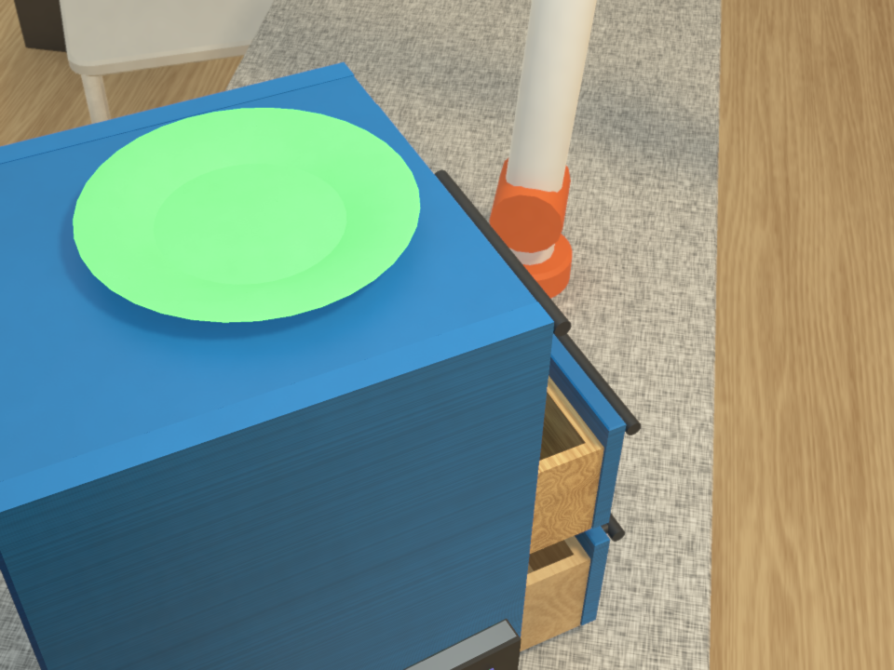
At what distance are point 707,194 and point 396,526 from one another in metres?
0.73

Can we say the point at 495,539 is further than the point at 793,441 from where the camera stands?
No

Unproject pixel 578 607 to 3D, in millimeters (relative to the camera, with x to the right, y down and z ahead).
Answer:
(92, 190, 856)

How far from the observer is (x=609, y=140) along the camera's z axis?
52.34 inches

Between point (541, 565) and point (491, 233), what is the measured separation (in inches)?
10.80

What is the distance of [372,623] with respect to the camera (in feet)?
2.28

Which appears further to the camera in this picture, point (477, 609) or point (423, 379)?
point (477, 609)

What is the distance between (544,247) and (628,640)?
14.49 inches

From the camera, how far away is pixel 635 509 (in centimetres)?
97.0

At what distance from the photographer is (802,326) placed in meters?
2.31

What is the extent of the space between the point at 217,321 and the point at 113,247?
82 mm

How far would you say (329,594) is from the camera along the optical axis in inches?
25.80

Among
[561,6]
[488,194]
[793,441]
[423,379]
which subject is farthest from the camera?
[793,441]

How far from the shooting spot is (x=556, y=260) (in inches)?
44.57

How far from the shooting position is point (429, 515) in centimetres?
65.1

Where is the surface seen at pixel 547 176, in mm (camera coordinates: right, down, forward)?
(86, -137, 1057)

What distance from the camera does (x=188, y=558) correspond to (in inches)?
22.89
